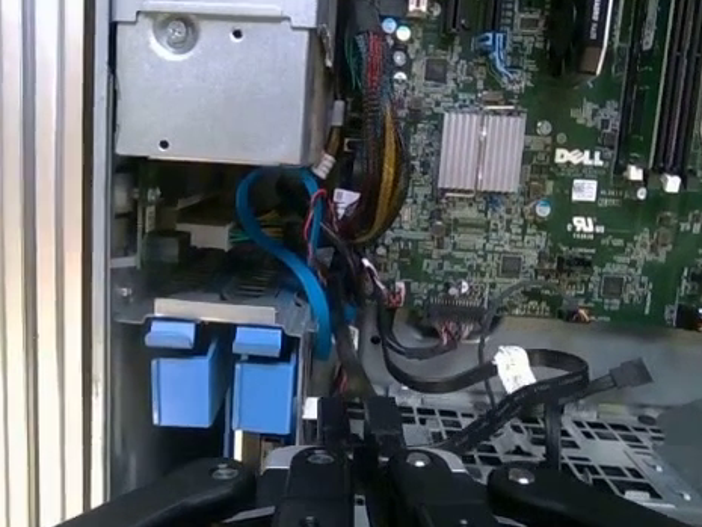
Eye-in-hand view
Operator: please estimate depth for the surface at (370, 88)
Measure in meters. Answer in a sentence.
Robot: The picture puts the surface at (370, 88) at a depth of 0.251 m.
Operator: Range to the free connector at pixel (630, 375), in meters? Answer in a sentence.
Robot: The free connector at pixel (630, 375) appears at a camera distance of 0.346 m.
Operator: From this vantage point, how far off is the surface at (175, 181), in meters? Answer in a sentence.
Robot: The surface at (175, 181) appears at a camera distance of 0.232 m.
Operator: What depth does the camera see the surface at (307, 123) at, in meters? Answer in a sentence.
Robot: The camera sees the surface at (307, 123) at a depth of 0.195 m.
Operator: Tell me how far into the scene the surface at (467, 296) sits, measured from the camera. Measure in meters. Answer in a sentence.
Robot: The camera is separated from the surface at (467, 296) by 0.347 m.
